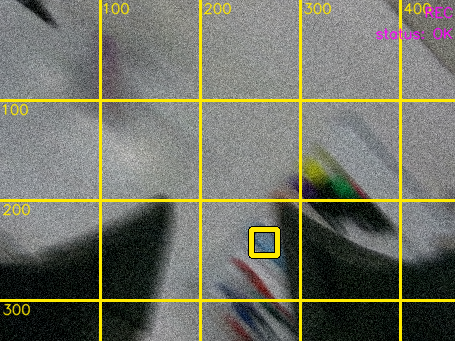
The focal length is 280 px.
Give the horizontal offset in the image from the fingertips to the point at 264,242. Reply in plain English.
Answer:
Laterally, the point at 264,242 lies away from the gripper tips by 4.8cm to the right.
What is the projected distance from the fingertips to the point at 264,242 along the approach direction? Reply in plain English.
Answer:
The approach depth from the fingertips to the point at 264,242 is about 8.9cm.
